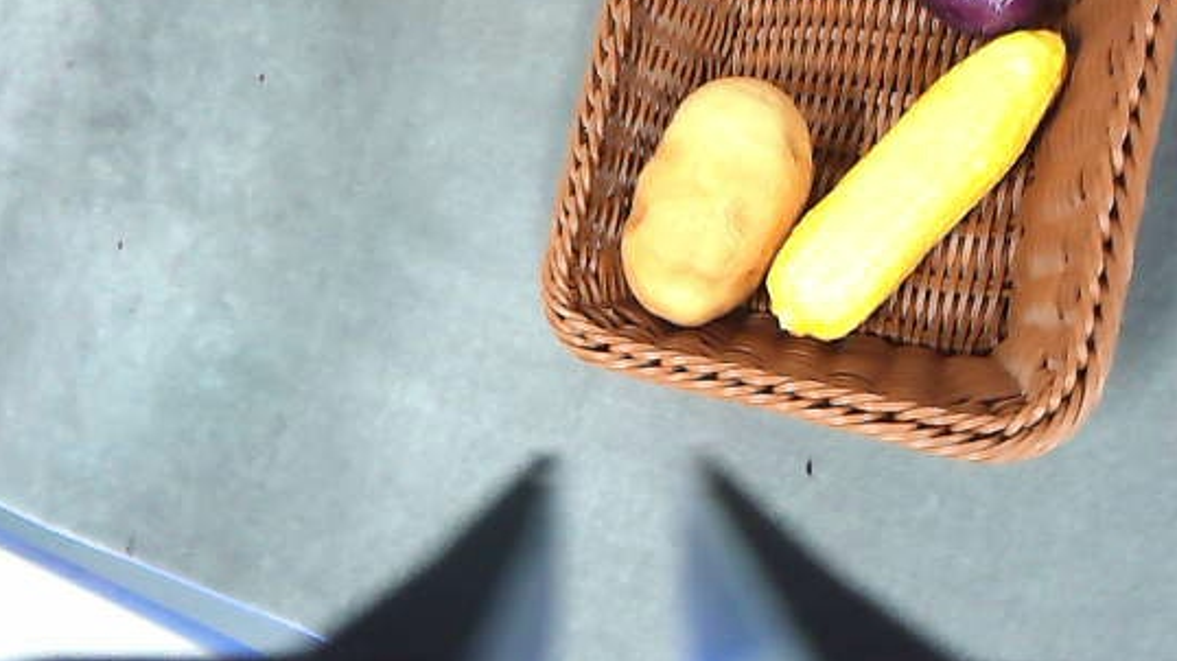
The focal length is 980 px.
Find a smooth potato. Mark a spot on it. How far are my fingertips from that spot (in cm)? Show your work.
Where the fingertips would meet: pixel (635, 471), depth ~ 13.4 cm
Smooth potato: pixel (729, 176), depth ~ 34.0 cm
Ahead = object depth - fingertip depth = 34.0 - 13.4 = 20.6 cm
Right of the fingertips ~ 3.2 cm
Down from the fingertips ~ -6.2 cm
Straight-line distance = sqrt(ahead**2 + right**2 + down**2) = sqrt(20.6**2 + 3.2**2 + (-6.2)**2) = 21.7 cm
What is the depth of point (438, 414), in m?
0.45
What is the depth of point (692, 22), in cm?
39.4
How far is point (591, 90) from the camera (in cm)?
36.9
